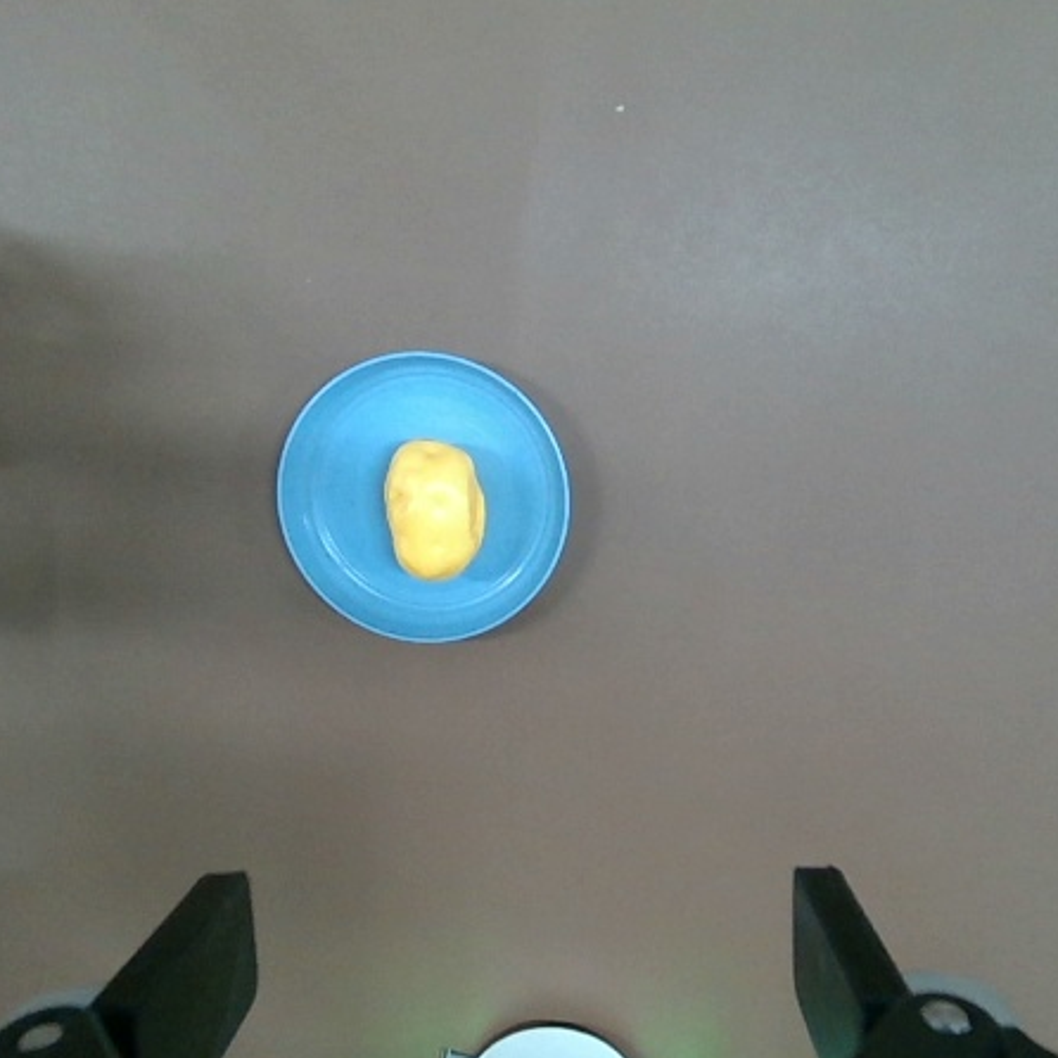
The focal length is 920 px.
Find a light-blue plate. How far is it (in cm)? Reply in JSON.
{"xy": [397, 399], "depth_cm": 62.0}
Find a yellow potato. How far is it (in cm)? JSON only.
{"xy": [432, 499], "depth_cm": 58.4}
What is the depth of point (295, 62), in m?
0.580
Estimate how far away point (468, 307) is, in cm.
61.0
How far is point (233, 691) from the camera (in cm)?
67.4
